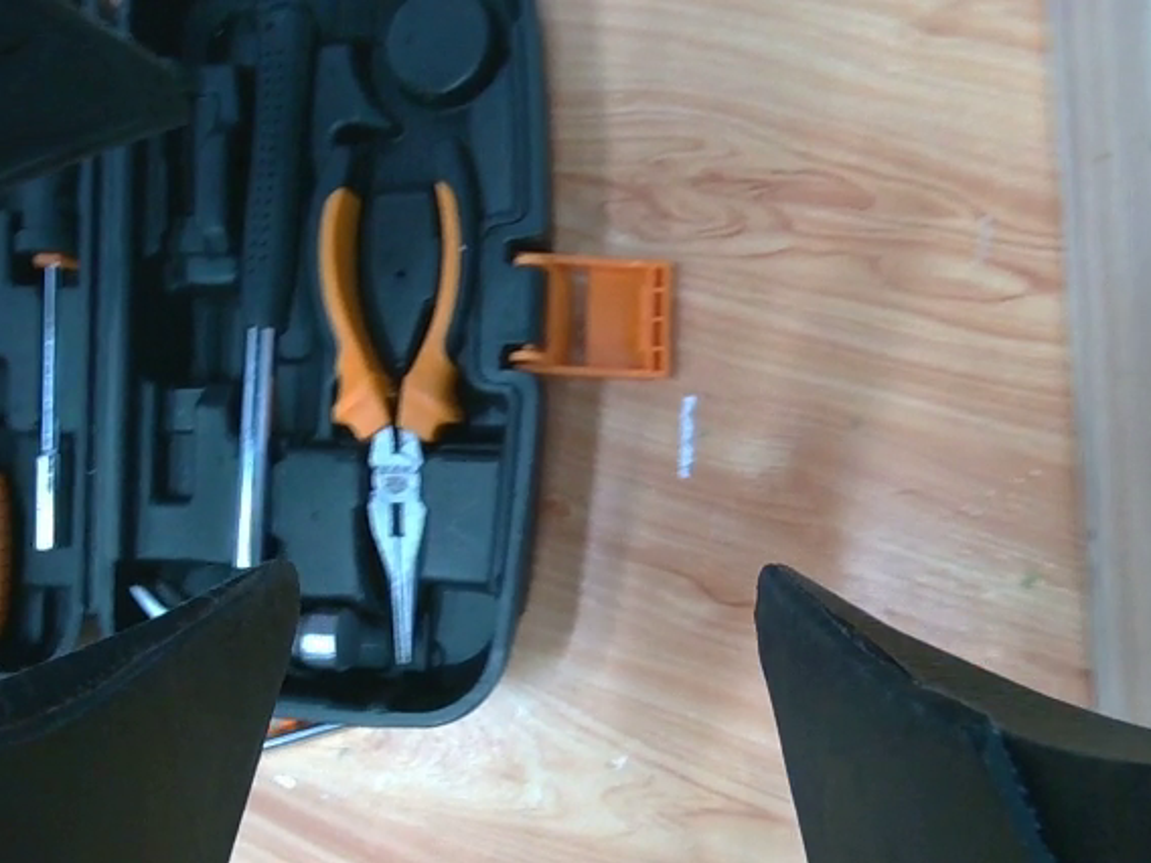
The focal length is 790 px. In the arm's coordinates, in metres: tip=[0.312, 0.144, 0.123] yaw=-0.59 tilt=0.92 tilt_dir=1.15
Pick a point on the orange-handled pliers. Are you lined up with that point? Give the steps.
Orange-handled pliers: at (426, 404)
Where the gripper would land, going straight down: (609, 553)
Error right in the image ≈ -0.053 m
Error up in the image ≈ 0.046 m
Image right, in the arm's axes = (cos(yaw), sin(yaw)) = (cos(-0.59), sin(-0.59)) = (0.831, -0.556)
Image up, in the arm's axes = (-sin(yaw), cos(yaw)) = (0.556, 0.831)
Move = error right × image right + error up × image up = -0.053 × (0.831, -0.556) + 0.046 × (0.556, 0.831) = (-0.018, 0.068) m
New position = tip + move = (0.312, 0.144) + (-0.018, 0.068) = (0.294, 0.212) m
Length of the move = √((-0.018)² + 0.068²) = 0.070 m
Lined up (within 0.02 m)? 0.070 ≥ 0.02, so no
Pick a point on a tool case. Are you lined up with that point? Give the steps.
Tool case: at (426, 90)
Where the gripper would land, going straight down: (609, 553)
Error right in the image ≈ -0.055 m
Error up in the image ≈ 0.147 m
Image right, in the arm's axes = (cos(yaw), sin(yaw)) = (cos(-0.59), sin(-0.59)) = (0.831, -0.556)
Image up, in the arm's axes = (-sin(yaw), cos(yaw)) = (0.556, 0.831)
Move = error right × image right + error up × image up = -0.055 × (0.831, -0.556) + 0.147 × (0.556, 0.831) = (0.036, 0.153) m
New position = tip + move = (0.312, 0.144) + (0.036, 0.153) = (0.348, 0.297) m
Length of the move = √(0.036² + 0.153²) = 0.157 m
Lined up (within 0.02 m)? 0.157 ≥ 0.02, so no
